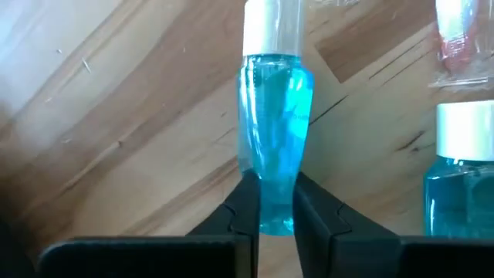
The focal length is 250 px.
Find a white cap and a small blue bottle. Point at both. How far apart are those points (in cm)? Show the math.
White cap: pixel (272, 28), depth ≈ 9.6 cm
Small blue bottle: pixel (273, 132), depth ≈ 9.5 cm
Offset across the image ≈ 4.0 cm
Depth offset = 9.6 - 9.5 = 0.1 cm
Straight-line distance = √(offset across the image² + depth offset²) = √(4.0² + 0.1²) = 4.0 cm
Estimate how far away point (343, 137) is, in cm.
10.8
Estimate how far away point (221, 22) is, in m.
0.11
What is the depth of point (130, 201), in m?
0.14
